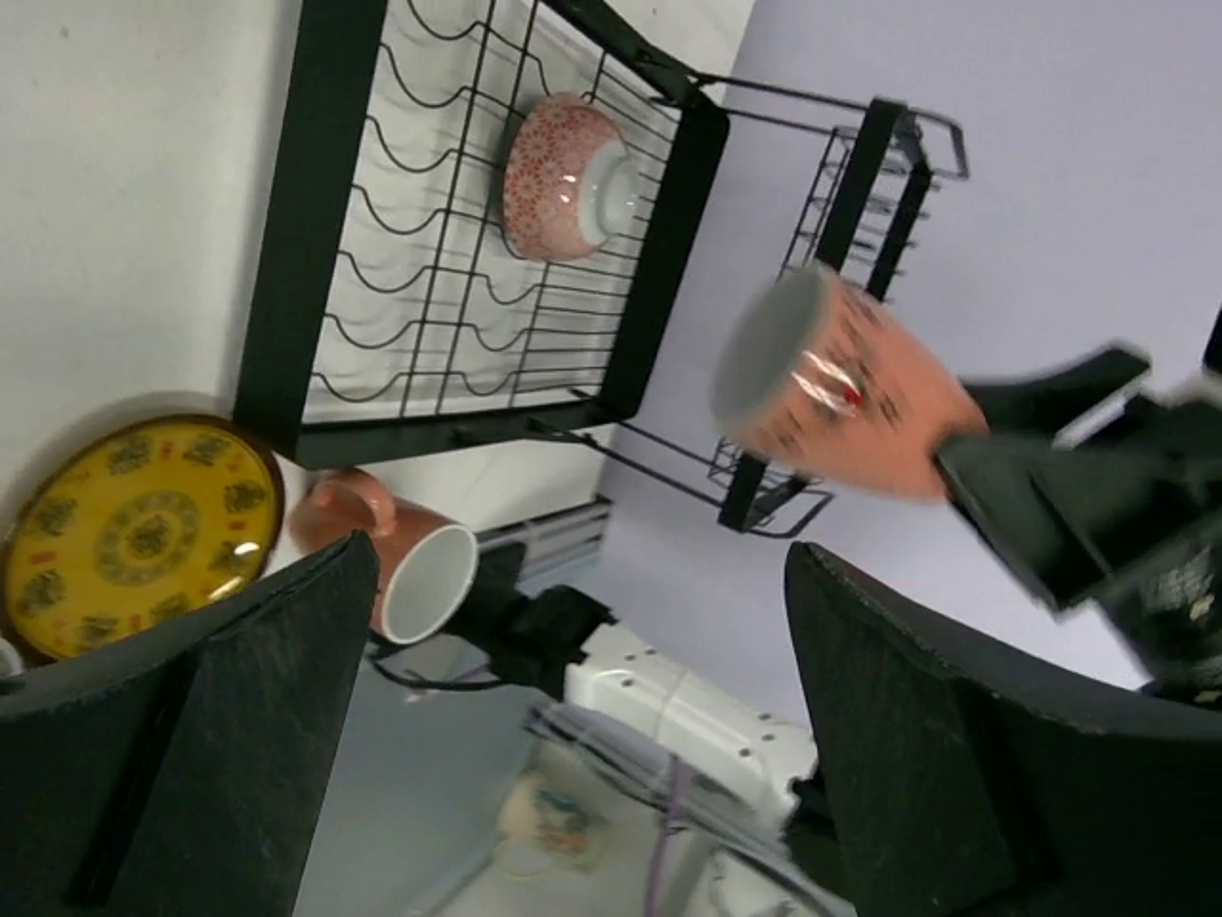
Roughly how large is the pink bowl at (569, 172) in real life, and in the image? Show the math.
Real size ≈ 10.6 cm
Opposite edges: (566, 257), (576, 95)
Size in the image = sqrt((576 - 566)^2 + (257 - 95)^2) = 162 px
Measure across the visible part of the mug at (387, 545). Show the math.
Real size ≈ 12.1 cm
Opposite edges: (322, 479), (453, 611)
Size in the image = sqrt((453 - 322)^2 + (611 - 479)^2) = 186 px
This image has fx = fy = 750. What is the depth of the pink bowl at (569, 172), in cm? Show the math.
Distance from the camera = focal length * real size / size in the image = 750 * 10.6 / 162 = 49.1 cm
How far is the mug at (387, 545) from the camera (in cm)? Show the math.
Distance from the camera = focal length * real size / size in the image = 750 * 12.1 / 186 = 48.8 cm
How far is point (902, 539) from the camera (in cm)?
78.0
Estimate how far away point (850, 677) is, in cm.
10.9
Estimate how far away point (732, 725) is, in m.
0.553
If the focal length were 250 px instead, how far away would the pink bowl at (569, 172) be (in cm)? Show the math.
Distance from the camera = focal length * real size / size in the image = 250 * 10.6 / 162 = 16.4 cm
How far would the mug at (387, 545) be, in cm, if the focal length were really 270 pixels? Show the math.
Distance from the camera = focal length * real size / size in the image = 270 * 12.1 / 186 = 17.6 cm
